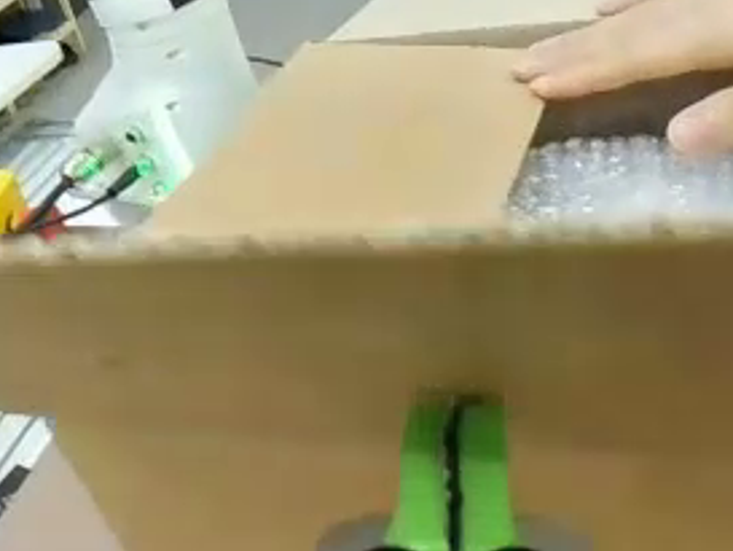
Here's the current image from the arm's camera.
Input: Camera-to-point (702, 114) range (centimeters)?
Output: In camera coordinates, point (702, 114) has a depth of 32.2 cm.
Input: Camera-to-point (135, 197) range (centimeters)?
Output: In camera coordinates, point (135, 197) has a depth of 83.1 cm.
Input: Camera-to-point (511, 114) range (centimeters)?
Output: In camera coordinates, point (511, 114) has a depth of 38.1 cm.
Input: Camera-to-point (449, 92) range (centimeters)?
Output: In camera coordinates, point (449, 92) has a depth of 40.1 cm.
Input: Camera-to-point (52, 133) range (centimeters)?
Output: In camera coordinates, point (52, 133) has a depth of 106.1 cm.
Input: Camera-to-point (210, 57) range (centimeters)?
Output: In camera coordinates, point (210, 57) has a depth of 80.3 cm.
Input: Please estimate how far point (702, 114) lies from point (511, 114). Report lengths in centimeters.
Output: Between point (702, 114) and point (511, 114), the distance is 8.4 cm.
